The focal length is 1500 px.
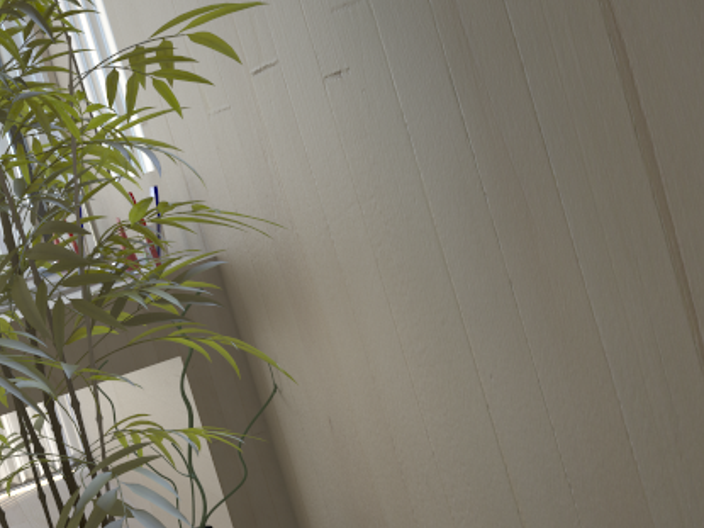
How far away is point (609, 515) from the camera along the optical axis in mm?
1680

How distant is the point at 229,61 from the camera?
8.39 ft

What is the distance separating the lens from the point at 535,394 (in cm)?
177

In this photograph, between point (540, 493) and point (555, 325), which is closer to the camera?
point (555, 325)

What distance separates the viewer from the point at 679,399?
1.45 meters

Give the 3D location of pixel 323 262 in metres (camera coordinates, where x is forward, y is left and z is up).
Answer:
(2.41, 0.05, 0.00)

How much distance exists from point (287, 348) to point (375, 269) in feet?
2.17

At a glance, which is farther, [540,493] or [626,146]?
[540,493]

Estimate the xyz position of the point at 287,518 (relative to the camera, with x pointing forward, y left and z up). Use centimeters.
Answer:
(317, 14, -54)

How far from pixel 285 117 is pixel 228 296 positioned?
84cm

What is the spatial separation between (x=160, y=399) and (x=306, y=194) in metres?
1.28

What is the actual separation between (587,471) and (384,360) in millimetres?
615

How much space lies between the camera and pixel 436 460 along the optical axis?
2181 millimetres

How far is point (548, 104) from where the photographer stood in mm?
1511

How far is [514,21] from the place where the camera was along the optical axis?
152cm

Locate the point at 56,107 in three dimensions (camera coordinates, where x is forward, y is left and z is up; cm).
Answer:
(176, 35, 19)

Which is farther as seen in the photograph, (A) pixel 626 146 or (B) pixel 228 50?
(B) pixel 228 50

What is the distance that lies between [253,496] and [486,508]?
3.86ft

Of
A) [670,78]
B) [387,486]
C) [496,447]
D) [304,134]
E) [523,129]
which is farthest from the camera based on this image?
[387,486]

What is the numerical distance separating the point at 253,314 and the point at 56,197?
3.84ft

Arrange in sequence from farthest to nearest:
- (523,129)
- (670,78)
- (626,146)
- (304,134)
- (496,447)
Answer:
(304,134)
(496,447)
(523,129)
(626,146)
(670,78)

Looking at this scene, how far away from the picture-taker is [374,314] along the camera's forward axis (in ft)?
7.36

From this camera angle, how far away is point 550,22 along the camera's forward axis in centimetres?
146
